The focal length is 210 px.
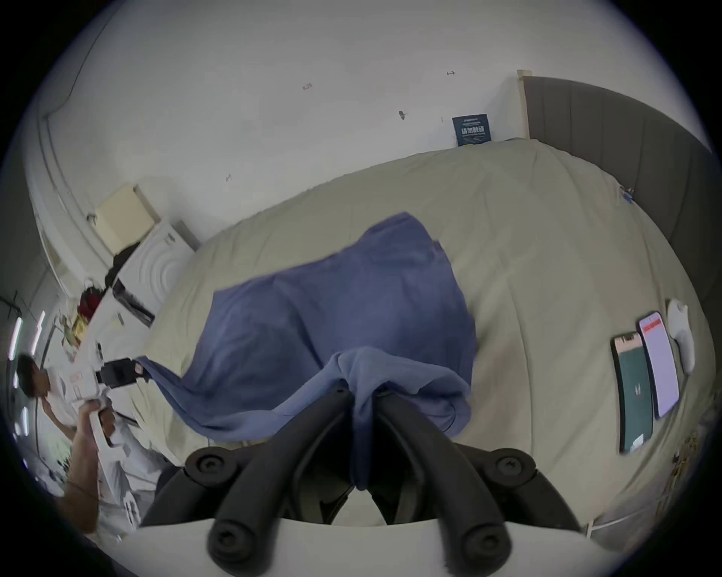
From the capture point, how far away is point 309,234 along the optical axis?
597 millimetres

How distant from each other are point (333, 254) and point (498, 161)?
0.599m

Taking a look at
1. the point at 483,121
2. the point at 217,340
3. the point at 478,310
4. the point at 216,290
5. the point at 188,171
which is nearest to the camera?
the point at 478,310

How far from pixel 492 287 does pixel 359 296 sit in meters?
0.215

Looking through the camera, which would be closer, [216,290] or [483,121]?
[216,290]

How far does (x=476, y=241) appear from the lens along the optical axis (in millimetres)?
349

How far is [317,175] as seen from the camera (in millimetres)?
975

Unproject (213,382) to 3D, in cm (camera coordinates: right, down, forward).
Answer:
(-30.0, 19.2, 33.9)

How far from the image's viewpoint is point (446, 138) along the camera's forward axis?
0.781 metres

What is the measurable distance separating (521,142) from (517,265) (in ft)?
2.407

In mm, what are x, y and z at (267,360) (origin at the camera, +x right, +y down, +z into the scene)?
(-164, 126, 341)

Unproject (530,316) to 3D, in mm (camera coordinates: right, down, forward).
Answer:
(233, 38, 234)

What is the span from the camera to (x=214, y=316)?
1.652 ft

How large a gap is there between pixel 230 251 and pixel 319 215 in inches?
18.30

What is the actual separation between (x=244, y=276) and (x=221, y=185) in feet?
2.830

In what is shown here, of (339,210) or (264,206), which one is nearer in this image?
(339,210)

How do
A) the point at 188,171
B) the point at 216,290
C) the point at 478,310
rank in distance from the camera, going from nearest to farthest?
the point at 478,310 → the point at 216,290 → the point at 188,171

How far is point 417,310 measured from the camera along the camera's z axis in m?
0.301

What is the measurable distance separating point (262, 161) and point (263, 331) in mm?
973

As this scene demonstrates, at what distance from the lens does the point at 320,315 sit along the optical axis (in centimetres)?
36.2

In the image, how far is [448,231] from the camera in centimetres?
39.1

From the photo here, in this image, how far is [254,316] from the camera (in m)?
0.422

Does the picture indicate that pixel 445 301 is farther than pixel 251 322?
No
